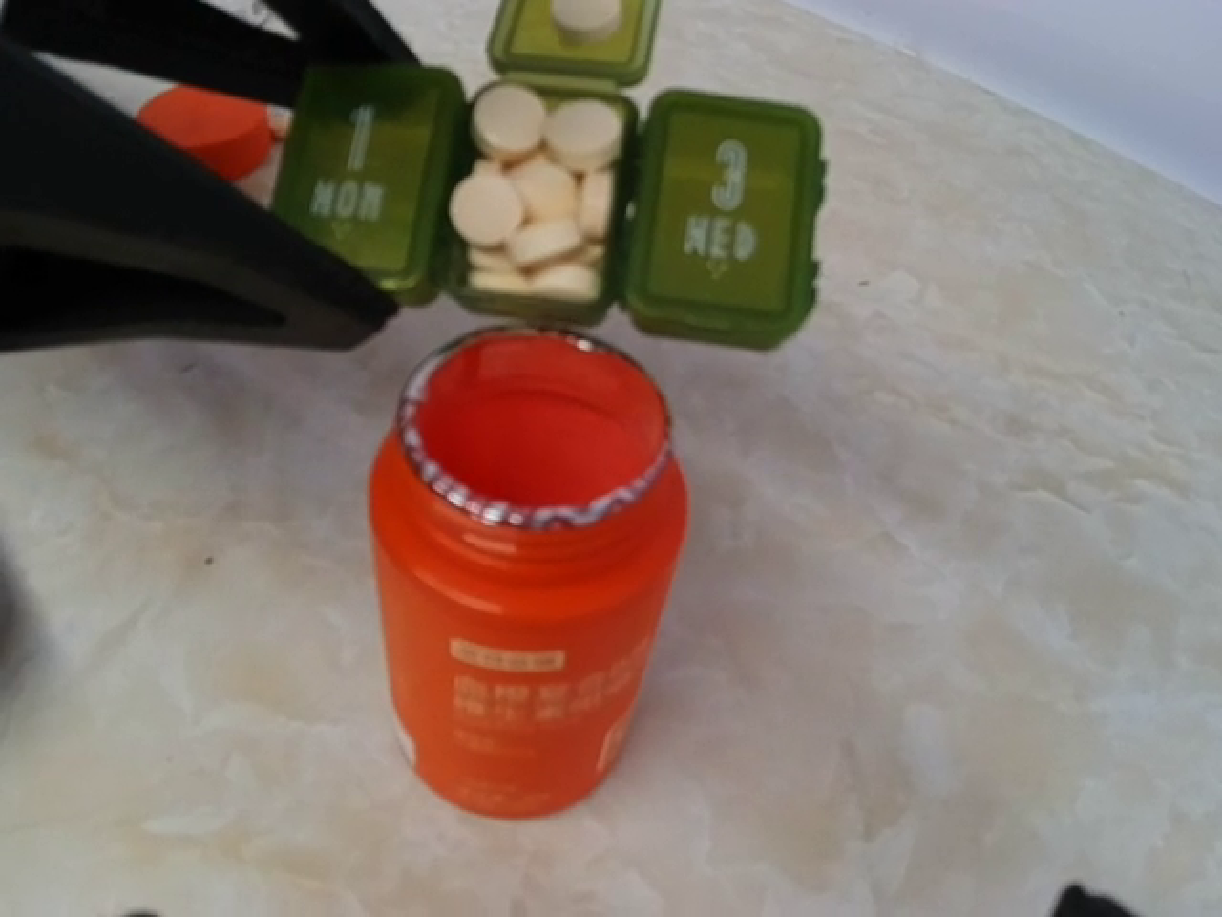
(1) Which is narrower when measured in real life, the orange bottle or the pill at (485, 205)?
Solution: The pill
(2) in the photo, does the orange bottle have to go down or up to get to the pill?
Solution: Up
(3) Answer down or up: on screen, which way is the orange bottle from the orange cap at (218, 128)?
Solution: Down
(4) which way does the orange cap at (218, 128) need to move to get to the orange bottle? left or right?
Solution: Right
(5) To place the pill at the orange cap at (218, 128), which direction across the image would it travel, left or right?
Solution: Left
(6) to bring the orange cap at (218, 128) to the orange bottle, closer to camera or farther from camera?
Solution: Closer
(7) In camera depth, does carrying the pill to the orange cap at (218, 128) take it farther from the lens or closer to the lens?
Solution: Farther
